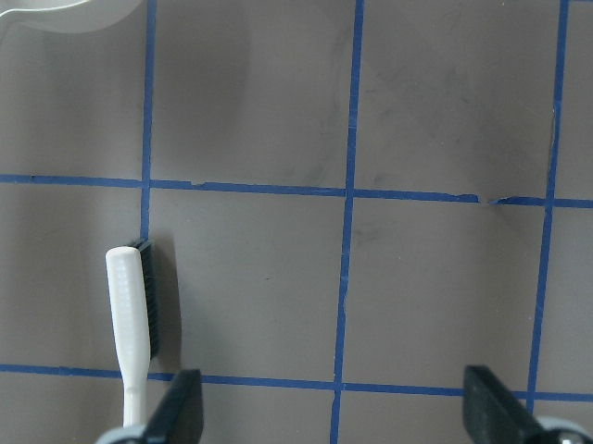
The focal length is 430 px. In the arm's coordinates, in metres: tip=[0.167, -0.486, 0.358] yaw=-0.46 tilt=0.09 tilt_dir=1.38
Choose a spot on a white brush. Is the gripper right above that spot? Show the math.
White brush: pixel (124, 264)
Going straight down, the gripper lands at: (316, 266)
Offset right in the image ≈ -0.209 m
Offset up in the image ≈ 0.012 m
Image right, in the arm's axes = (cos(yaw), sin(yaw)) = (cos(-0.46), sin(-0.46)) = (0.896, -0.444)
Image up, in the arm's axes = (-sin(yaw), cos(yaw)) = (0.444, 0.896)
Move = offset right * image right + offset up * image up = -0.209 * (0.896, -0.444) + 0.012 * (0.444, 0.896) = (-0.182, 0.104) m
New position = tip + move = (0.167, -0.486) + (-0.182, 0.104) = (-0.015, -0.382) m
Length of the move = sqrt((-0.182)^2 + 0.104^2) = 0.210 m
Lined up (within 0.02 m)? 0.210 >= 0.02, so no
